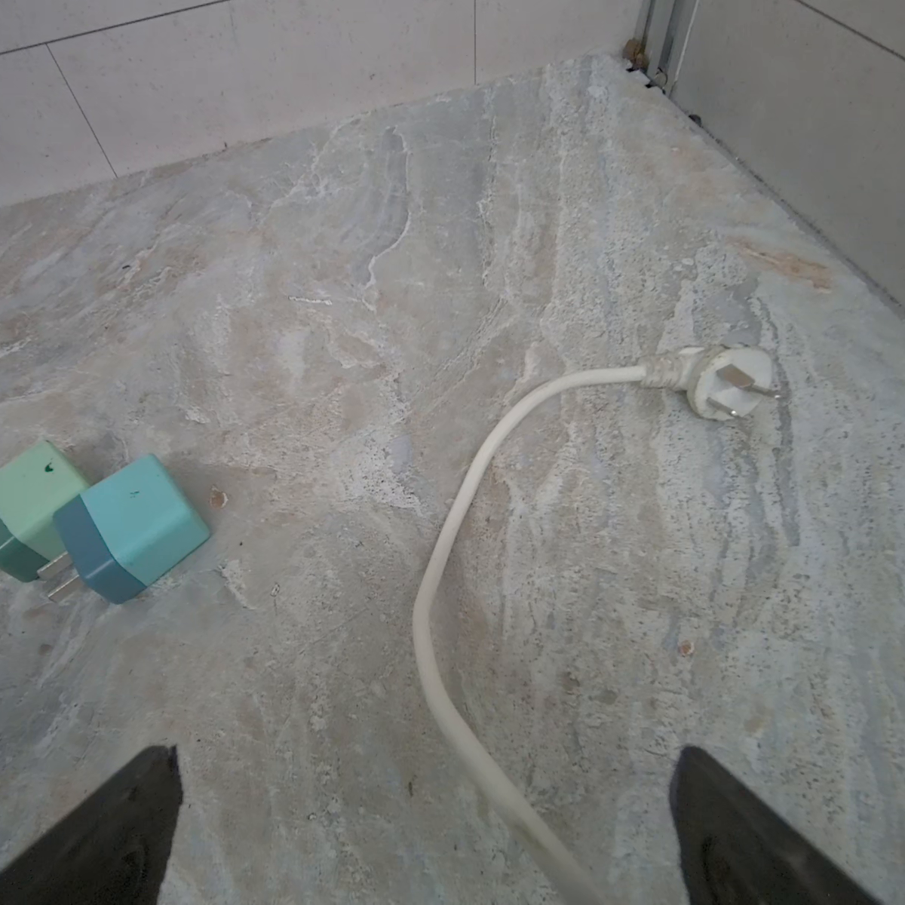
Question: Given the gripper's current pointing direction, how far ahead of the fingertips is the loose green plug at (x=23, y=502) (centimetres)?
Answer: 12.7 cm ahead.

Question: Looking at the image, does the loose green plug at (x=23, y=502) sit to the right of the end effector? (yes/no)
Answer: No

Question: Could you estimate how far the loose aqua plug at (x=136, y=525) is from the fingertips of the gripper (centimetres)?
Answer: approx 15.5 cm

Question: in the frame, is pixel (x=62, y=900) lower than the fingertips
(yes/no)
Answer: Yes.

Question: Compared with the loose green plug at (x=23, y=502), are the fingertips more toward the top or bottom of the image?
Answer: The fingertips are closer to the bottom edge than the loose green plug at (x=23, y=502).

